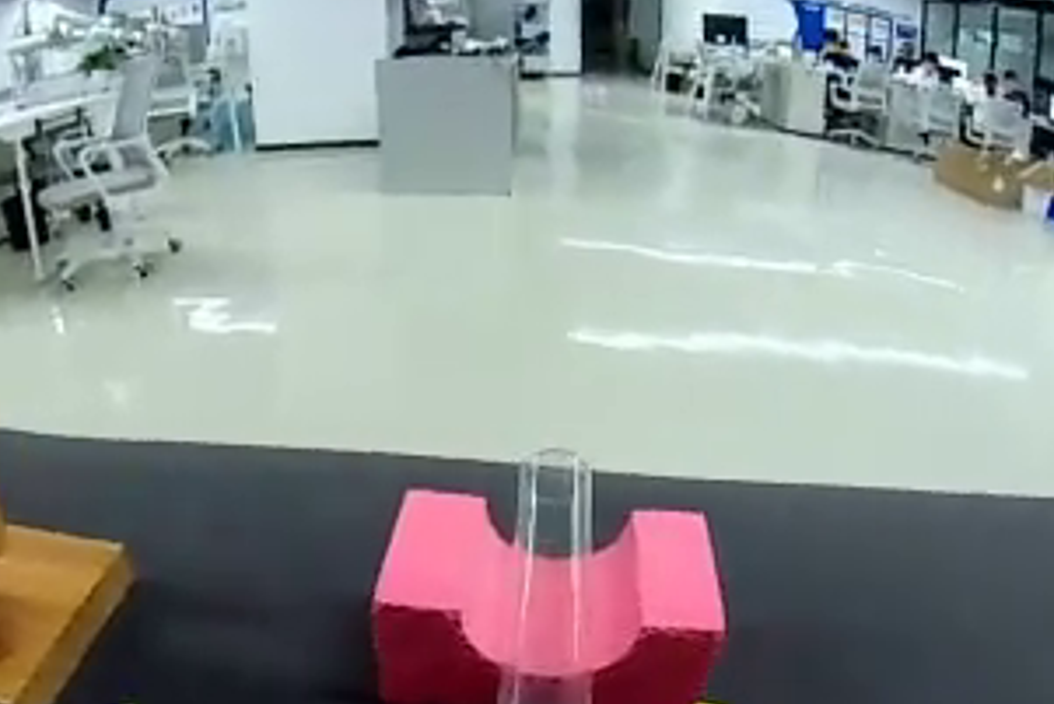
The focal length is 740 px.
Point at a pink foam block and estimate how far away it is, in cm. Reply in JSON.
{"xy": [649, 632], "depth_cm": 15.3}
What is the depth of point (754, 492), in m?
0.253
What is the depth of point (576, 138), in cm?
456.7
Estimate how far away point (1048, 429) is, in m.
1.840
